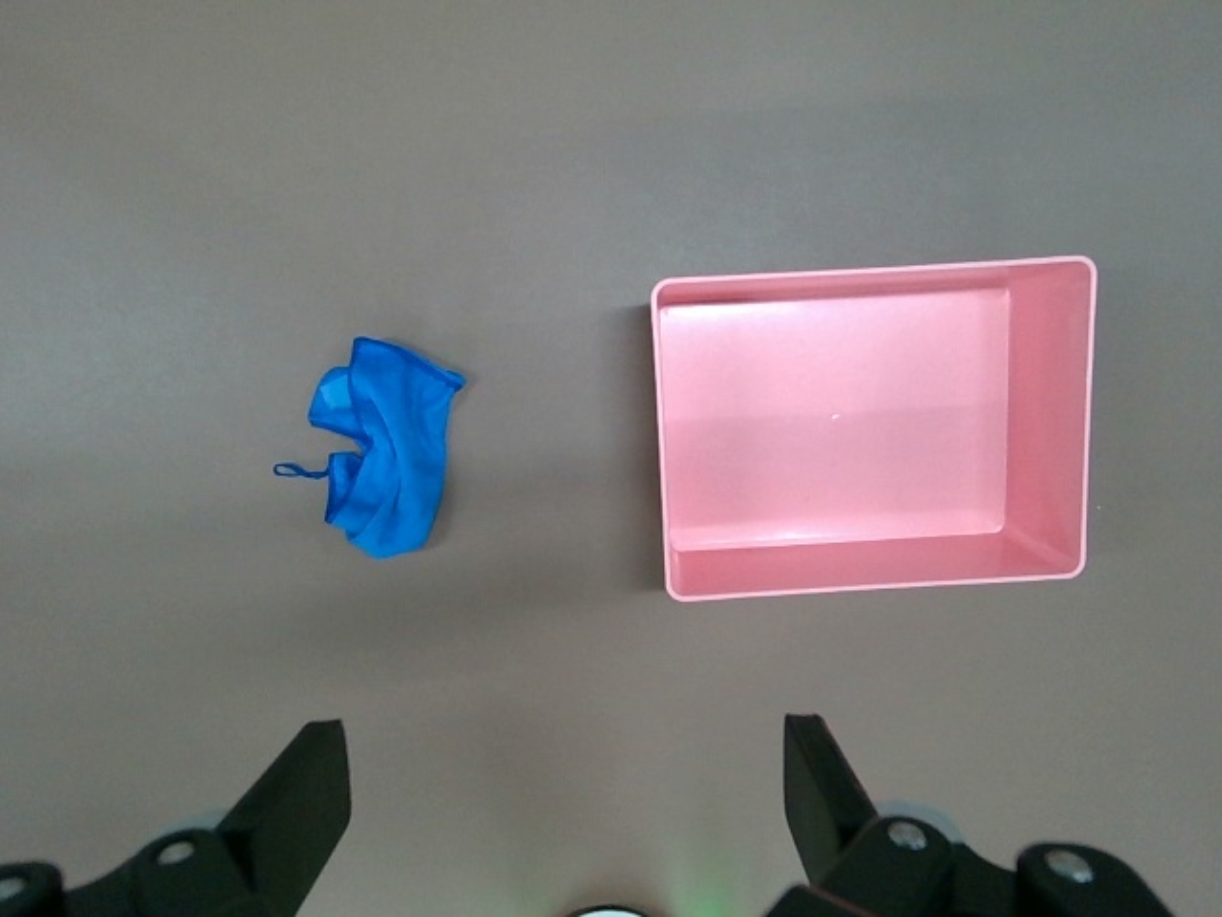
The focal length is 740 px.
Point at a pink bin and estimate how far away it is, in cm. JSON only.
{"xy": [871, 428], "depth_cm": 64.1}
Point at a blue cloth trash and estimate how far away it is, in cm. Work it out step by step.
Location: (388, 400)
Edges: (338, 526), (427, 359)
Apparent size = √((427 - 338)² + (526 - 359)²) = 189 px
Actual size ≈ 16.5 cm
Depth = focal length · actual size / apparent size = 740 · 16.5 / 189 = 64.6 cm
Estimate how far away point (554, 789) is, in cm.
70.5
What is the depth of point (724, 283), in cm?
56.1
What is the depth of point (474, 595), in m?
0.674
